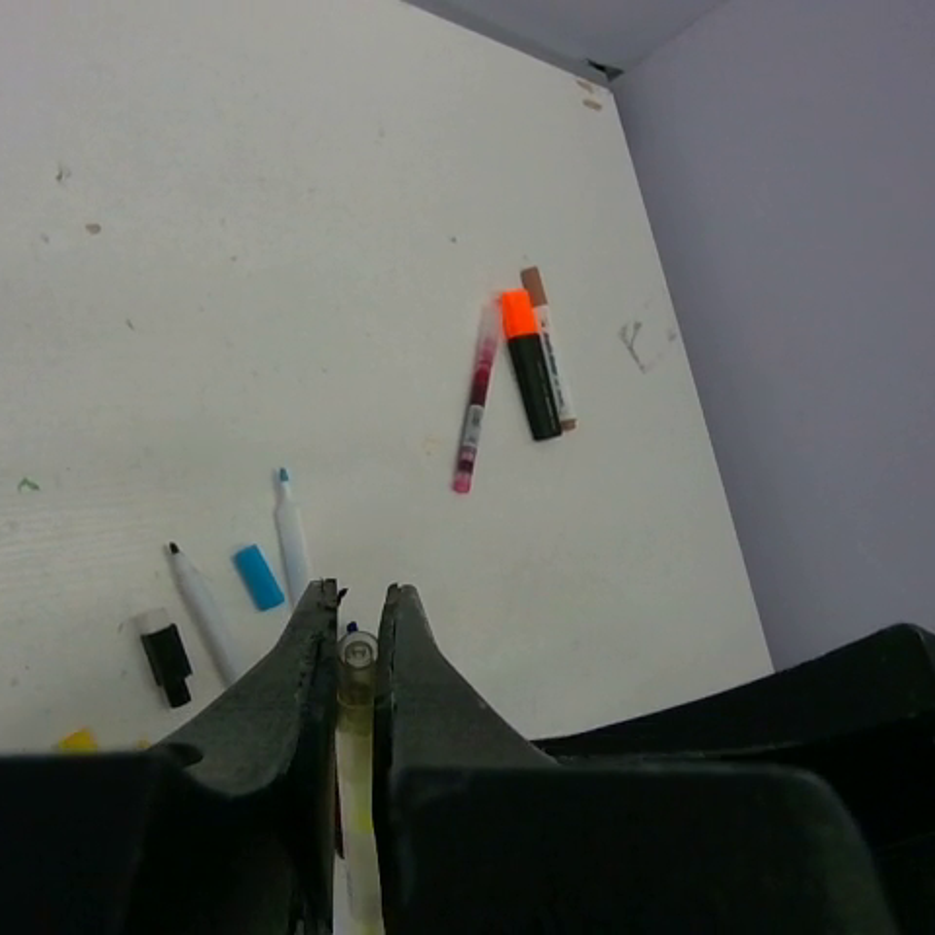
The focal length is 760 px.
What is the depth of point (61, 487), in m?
0.311
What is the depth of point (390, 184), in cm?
48.8
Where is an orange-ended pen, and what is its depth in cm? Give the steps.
Position in the image: (523, 339)
Edge pixels: (513, 290), (546, 439)
Span in the image = √((546 - 513)² + (439 - 290)²) = 153 px
True span ≈ 10.6 cm
Depth = focal length · true span / span in the image = 760 · 10.6 / 153 = 52.7 cm
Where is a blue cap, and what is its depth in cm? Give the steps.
Position in the image: (250, 563)
Edge pixels: (243, 547), (273, 606)
Span in the image = √((273 - 243)² + (606 - 547)²) = 66 px
True span ≈ 3.1 cm
Depth = focal length · true span / span in the image = 760 · 3.1 / 66 = 35.7 cm
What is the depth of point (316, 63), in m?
0.470
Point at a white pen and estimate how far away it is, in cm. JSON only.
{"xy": [199, 602], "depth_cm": 33.5}
